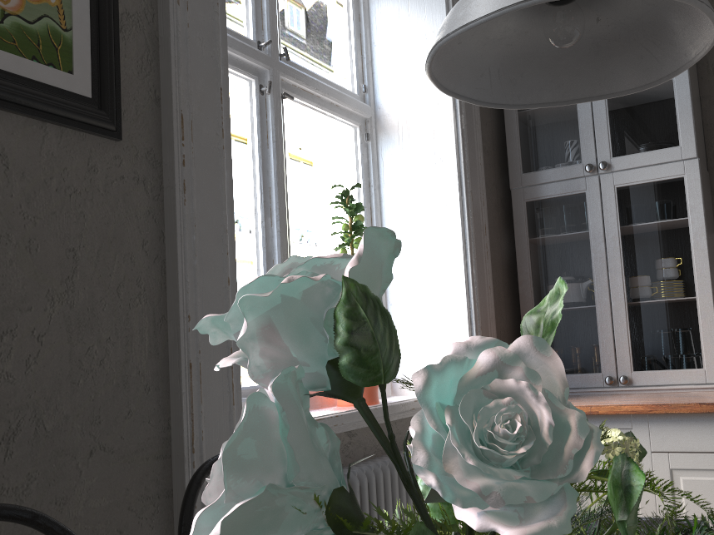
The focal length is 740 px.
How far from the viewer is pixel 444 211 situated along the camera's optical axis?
297cm

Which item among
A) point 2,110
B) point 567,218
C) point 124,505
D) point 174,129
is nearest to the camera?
point 2,110

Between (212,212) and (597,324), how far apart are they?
1947 millimetres

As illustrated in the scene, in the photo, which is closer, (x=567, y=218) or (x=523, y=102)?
(x=523, y=102)

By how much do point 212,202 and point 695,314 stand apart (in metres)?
2.06

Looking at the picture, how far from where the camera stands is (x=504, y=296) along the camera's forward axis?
326 cm

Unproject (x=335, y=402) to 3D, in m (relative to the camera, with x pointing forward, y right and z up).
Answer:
(2.70, -0.08, -0.49)

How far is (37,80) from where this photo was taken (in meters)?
1.37

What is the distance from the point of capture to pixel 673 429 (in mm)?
2435

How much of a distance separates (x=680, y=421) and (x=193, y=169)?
181 cm

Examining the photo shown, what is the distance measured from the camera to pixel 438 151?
3007 millimetres

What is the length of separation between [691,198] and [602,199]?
0.56 meters

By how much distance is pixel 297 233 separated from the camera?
872cm

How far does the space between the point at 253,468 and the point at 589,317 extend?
117 inches

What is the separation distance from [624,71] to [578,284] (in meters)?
2.12

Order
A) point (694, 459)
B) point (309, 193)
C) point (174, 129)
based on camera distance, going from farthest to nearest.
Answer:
point (309, 193) → point (694, 459) → point (174, 129)

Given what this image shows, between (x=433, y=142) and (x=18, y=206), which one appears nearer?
(x=18, y=206)

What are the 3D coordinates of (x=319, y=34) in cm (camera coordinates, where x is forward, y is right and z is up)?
(962, -47, 300)

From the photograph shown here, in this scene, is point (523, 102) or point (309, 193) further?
point (309, 193)

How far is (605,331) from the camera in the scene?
3017 millimetres

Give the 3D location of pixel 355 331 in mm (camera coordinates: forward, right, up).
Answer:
(307, 0, -27)

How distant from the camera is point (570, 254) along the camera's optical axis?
3134 millimetres

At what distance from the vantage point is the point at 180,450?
5.02 ft
